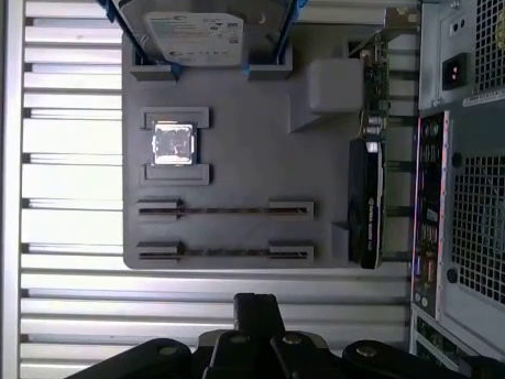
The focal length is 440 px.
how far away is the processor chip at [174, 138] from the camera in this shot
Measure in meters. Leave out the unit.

0.356

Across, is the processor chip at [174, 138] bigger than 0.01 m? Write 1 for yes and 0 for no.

1

